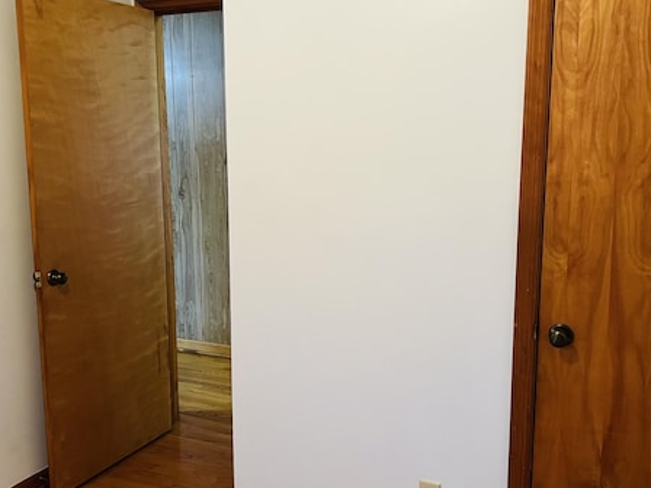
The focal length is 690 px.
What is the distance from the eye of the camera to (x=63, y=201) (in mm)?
2665

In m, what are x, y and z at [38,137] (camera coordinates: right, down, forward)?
(-1.07, -0.40, 2.54)

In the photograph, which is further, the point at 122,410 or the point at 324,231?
the point at 122,410

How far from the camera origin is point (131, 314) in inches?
122

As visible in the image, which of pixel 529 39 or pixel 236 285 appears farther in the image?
pixel 236 285

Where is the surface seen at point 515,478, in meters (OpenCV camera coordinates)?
(0.55, 0.68, 2.02)

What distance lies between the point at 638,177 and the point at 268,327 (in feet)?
3.98

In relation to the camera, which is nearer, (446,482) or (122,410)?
(446,482)

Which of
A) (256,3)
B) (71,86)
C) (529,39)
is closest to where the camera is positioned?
(529,39)

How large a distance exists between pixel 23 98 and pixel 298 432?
1566 mm

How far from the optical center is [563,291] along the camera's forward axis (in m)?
1.90

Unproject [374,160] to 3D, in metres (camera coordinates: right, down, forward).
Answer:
(0.15, -0.25, 2.08)

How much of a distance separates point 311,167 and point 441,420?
34.4 inches

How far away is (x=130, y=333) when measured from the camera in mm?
3094

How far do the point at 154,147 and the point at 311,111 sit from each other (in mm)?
1251

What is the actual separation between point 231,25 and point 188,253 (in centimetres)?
252

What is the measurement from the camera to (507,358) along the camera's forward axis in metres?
2.00

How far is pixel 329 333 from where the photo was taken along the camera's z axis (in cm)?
223

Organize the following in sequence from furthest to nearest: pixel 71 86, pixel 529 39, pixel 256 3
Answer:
pixel 71 86 > pixel 256 3 > pixel 529 39

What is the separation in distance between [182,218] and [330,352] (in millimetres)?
2515

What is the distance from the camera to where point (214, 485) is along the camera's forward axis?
2887 mm

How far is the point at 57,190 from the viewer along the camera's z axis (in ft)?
8.65

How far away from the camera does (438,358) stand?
82.2 inches
